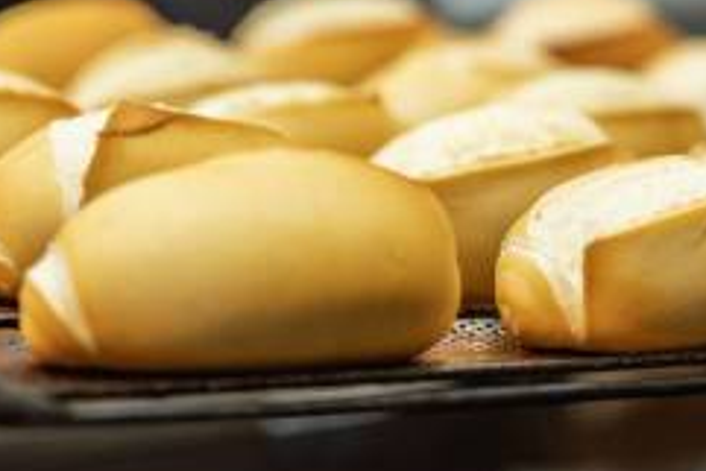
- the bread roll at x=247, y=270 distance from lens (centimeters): 98.6
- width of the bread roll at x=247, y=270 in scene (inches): 2.3
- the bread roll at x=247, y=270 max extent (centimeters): 12.0
